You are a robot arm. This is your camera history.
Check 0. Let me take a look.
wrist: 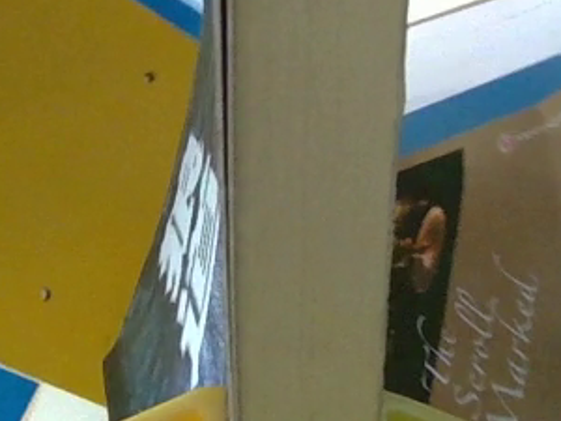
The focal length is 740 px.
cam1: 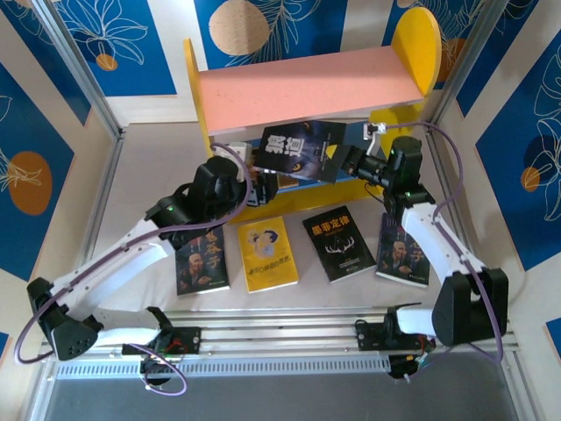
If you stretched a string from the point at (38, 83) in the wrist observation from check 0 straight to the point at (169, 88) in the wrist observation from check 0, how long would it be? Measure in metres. about 0.072 meters
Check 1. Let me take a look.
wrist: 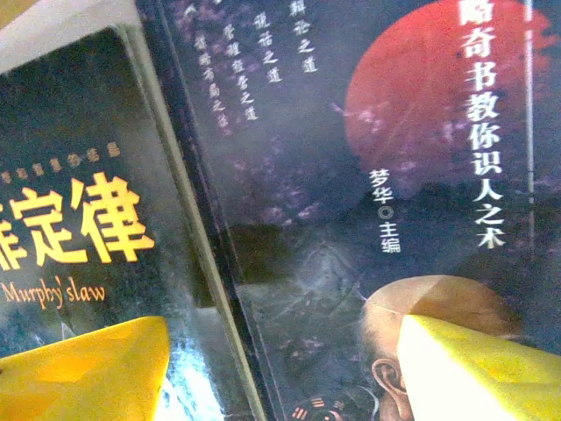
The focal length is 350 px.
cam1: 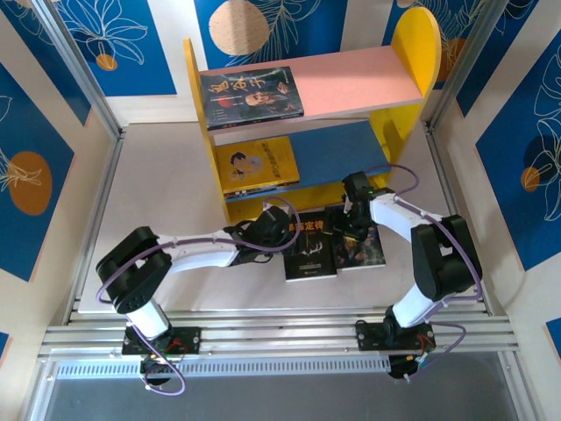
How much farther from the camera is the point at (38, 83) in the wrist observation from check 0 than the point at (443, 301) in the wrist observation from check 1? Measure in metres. 0.279 meters
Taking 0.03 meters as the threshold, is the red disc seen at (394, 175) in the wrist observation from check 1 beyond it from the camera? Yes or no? yes
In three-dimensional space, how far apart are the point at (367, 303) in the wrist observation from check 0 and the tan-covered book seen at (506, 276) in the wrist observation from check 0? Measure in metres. about 0.219 meters
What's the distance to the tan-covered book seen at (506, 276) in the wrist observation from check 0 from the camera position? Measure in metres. about 0.269 meters
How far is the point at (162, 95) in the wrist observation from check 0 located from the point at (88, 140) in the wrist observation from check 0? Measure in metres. about 0.050 meters
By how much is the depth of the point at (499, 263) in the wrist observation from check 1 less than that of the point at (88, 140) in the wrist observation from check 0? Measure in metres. 0.296 meters
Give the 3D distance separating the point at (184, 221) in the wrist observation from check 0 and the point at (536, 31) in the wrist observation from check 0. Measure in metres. about 0.480 meters
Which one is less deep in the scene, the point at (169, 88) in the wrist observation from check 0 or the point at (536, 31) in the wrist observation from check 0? the point at (169, 88) in the wrist observation from check 0
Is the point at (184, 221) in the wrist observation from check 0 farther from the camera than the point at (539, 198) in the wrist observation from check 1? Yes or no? yes
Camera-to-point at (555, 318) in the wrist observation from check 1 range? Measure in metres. about 0.075 meters
